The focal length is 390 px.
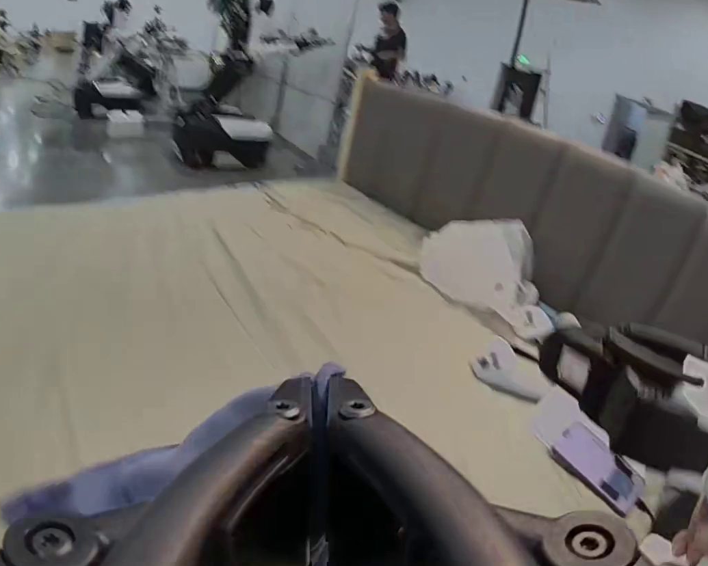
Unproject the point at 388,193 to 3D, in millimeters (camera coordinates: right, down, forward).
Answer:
(101, -250, 1073)

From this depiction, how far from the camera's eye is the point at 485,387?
55.3cm

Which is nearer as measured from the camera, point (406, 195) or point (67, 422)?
point (67, 422)

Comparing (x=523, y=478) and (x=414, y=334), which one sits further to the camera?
(x=414, y=334)

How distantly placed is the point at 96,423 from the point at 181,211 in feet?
1.862

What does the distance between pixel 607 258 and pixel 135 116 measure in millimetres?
3343

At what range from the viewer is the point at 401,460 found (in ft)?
0.254

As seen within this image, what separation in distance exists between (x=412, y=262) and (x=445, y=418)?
399 millimetres

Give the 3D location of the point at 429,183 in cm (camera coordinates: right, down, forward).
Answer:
(19.9, -25.1, 96.4)

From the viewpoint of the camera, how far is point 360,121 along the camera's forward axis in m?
1.091

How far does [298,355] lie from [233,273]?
215 millimetres

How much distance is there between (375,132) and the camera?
106.0 cm

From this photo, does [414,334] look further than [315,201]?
No

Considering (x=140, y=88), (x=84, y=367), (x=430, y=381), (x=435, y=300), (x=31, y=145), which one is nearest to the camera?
(x=84, y=367)

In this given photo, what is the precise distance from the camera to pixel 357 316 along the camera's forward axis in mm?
633

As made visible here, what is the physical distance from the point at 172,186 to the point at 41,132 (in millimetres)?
1755

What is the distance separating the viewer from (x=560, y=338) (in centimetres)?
22.0

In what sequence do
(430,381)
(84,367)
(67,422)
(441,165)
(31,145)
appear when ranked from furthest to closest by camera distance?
(31,145) → (441,165) → (430,381) → (84,367) → (67,422)

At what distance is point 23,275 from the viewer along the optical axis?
18.66 inches

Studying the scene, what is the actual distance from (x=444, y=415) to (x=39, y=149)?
10.289ft

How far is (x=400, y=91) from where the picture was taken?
966 mm

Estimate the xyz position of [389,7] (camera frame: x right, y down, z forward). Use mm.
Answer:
(459, -3001, 3527)

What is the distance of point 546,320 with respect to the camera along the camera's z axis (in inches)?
27.05
